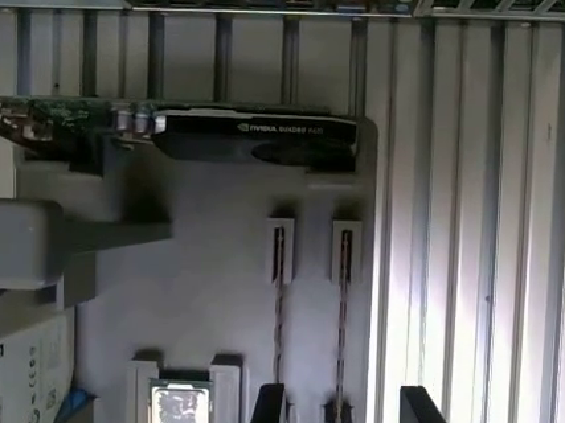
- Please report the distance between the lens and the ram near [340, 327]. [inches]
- The ram near [340, 327] has a depth from the camera of 11.6 inches.
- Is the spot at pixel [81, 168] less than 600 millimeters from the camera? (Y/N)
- Y.
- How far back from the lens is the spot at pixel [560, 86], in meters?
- Along the camera's viewing axis, the spot at pixel [560, 86] is 0.291 meters out.
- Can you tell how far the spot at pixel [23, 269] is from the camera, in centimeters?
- The distance from the camera to the spot at pixel [23, 269] is 16.8 centimeters.
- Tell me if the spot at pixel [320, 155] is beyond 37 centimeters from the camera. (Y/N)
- N.
